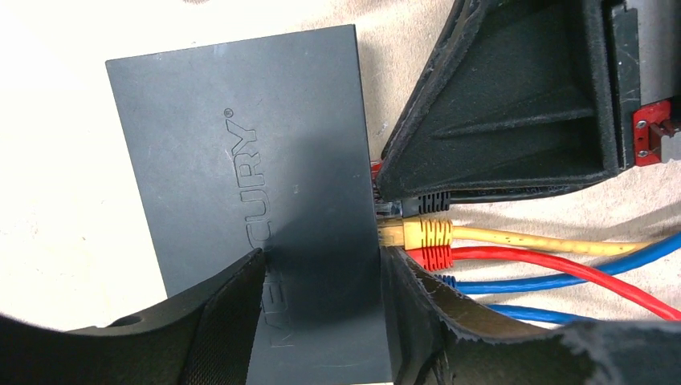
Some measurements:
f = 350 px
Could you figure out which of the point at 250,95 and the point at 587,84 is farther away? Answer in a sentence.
I'd go with the point at 250,95.
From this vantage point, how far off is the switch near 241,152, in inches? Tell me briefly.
Roughly 5.6 inches from the viewpoint.
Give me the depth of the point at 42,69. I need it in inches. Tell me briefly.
About 6.3 inches from the camera.
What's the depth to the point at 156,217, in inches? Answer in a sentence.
The depth is 5.9 inches.
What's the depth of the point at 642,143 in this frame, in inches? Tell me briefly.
Maybe 3.7 inches.
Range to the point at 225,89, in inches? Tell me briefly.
Approximately 5.3 inches.
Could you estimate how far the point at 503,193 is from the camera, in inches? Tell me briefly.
Depth: 6.2 inches.
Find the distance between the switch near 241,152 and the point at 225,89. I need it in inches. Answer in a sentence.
I'd say 1.0 inches.
